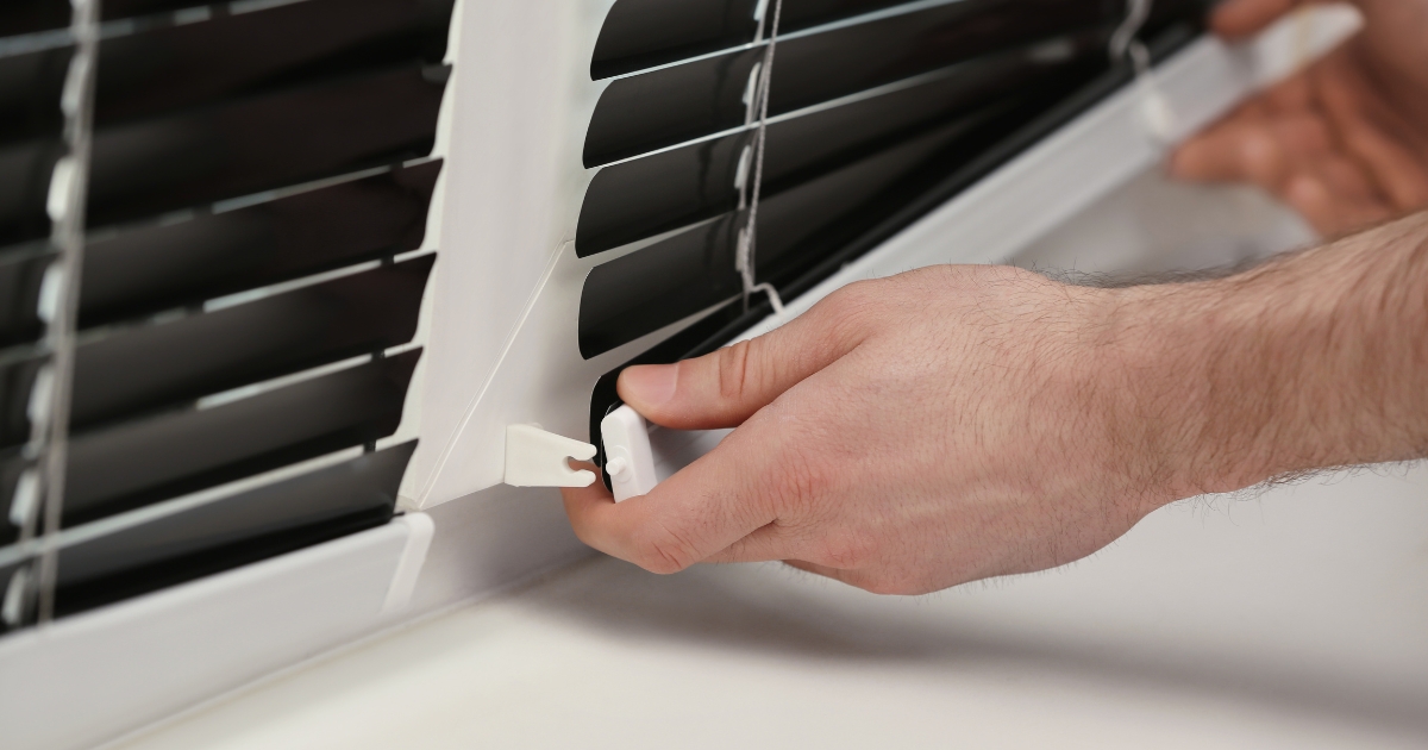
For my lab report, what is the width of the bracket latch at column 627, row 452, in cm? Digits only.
1.1
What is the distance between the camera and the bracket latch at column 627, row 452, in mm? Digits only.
357
